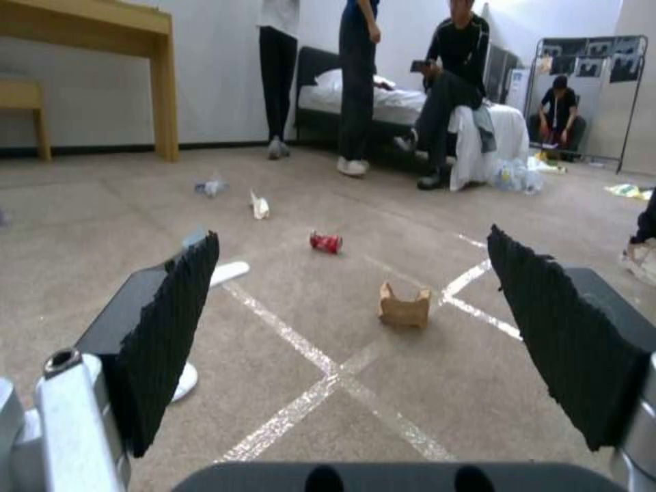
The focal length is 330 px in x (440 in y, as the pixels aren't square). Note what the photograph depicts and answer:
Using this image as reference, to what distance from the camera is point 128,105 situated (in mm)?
2636

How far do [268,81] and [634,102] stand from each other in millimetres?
5170

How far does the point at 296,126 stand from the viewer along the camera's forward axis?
12.699ft

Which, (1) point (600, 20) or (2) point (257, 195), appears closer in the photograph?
(2) point (257, 195)

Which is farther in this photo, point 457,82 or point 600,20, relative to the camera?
point 600,20

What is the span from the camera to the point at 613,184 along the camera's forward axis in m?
3.59

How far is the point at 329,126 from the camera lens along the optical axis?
3560 mm

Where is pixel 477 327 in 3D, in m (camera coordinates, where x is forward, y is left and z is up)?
(1.001, -0.445, -0.183)

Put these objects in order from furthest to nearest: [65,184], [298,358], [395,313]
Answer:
[65,184], [395,313], [298,358]

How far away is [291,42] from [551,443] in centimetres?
299.9

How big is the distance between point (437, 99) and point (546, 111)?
13.179 feet

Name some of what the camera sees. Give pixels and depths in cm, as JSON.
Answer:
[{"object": "paper bag", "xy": [404, 307], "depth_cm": 94.3}]

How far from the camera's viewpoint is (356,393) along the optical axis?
731mm

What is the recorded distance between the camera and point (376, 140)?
3203 mm

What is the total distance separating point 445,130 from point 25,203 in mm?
2597

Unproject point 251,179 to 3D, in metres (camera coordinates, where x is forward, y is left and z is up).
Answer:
(2.301, 0.541, 0.349)

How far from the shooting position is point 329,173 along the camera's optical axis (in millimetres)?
2714

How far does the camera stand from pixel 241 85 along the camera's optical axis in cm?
326.0
